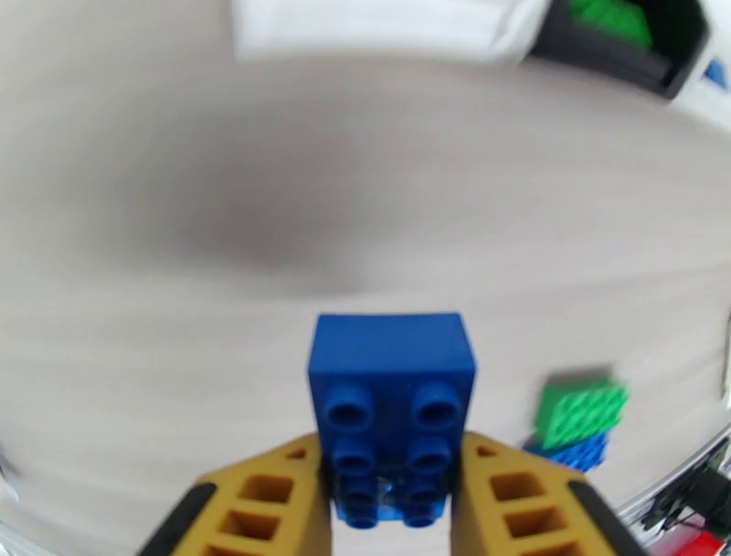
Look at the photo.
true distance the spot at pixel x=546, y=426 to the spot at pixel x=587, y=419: 3 cm
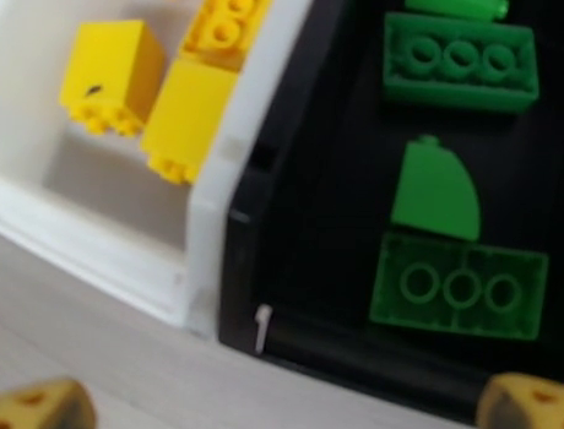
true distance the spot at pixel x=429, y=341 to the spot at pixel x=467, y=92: 9 cm
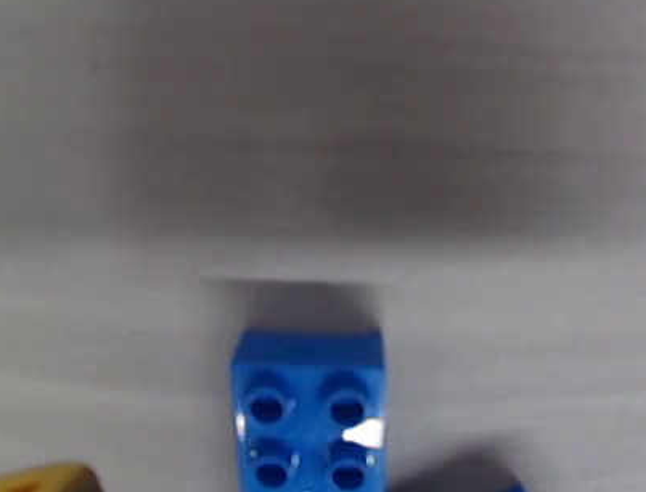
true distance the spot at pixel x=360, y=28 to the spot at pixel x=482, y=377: 8 cm
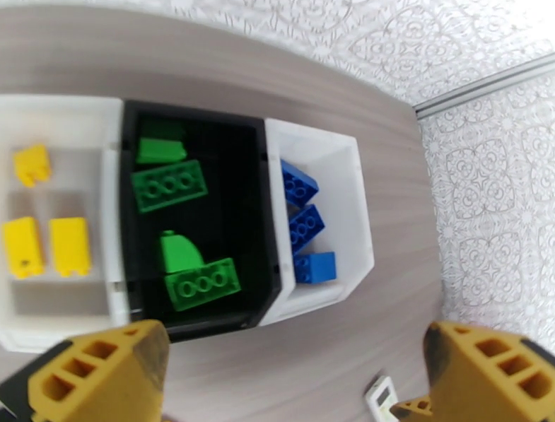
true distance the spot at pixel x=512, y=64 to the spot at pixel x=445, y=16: 27 cm
